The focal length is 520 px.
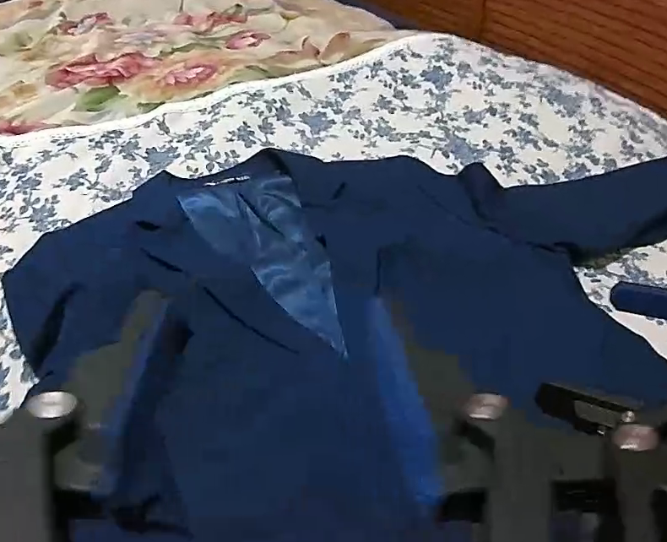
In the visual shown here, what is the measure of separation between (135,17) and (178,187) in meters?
0.88

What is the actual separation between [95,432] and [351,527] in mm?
235

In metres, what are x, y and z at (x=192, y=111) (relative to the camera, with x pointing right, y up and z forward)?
(-0.196, 0.221, 0.684)

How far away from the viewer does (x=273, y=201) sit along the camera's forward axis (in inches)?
20.27

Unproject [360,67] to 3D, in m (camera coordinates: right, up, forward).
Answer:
(0.050, 0.330, 0.807)

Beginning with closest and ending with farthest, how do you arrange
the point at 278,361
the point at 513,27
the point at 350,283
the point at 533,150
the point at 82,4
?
the point at 278,361 < the point at 350,283 < the point at 533,150 < the point at 513,27 < the point at 82,4

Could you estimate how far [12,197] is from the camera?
49.0 cm

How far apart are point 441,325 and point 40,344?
0.993 feet

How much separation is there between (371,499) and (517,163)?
1.551ft

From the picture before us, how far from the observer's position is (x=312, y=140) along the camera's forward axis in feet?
2.10

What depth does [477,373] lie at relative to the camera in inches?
14.45

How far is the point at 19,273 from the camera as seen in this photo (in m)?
0.39

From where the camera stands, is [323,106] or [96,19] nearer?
[323,106]

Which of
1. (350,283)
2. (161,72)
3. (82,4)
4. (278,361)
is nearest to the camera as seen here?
(278,361)

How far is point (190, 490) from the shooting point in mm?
269

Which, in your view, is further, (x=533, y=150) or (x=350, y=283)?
(x=533, y=150)

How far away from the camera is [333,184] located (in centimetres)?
54.0

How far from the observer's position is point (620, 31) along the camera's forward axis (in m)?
0.77

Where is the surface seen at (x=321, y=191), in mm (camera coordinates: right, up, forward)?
(-12, 81, 529)

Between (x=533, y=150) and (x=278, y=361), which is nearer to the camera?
(x=278, y=361)

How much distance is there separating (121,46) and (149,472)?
95.8cm

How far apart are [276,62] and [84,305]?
0.63m

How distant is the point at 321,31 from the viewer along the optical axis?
0.98 meters
